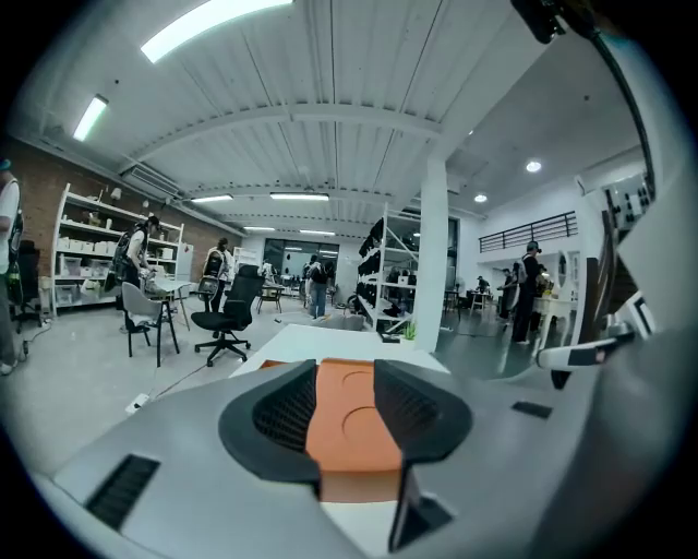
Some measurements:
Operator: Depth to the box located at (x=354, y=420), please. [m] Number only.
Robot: 0.18
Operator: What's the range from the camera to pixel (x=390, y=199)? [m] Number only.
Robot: 3.38
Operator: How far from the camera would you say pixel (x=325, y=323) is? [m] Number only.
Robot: 2.42
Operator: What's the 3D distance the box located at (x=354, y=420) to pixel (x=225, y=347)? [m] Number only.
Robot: 2.06
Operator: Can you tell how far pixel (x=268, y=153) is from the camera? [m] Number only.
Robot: 2.19
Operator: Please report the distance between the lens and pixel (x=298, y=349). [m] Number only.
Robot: 0.54
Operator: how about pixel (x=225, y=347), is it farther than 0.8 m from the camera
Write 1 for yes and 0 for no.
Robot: 1
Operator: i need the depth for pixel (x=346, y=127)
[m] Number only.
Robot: 1.68
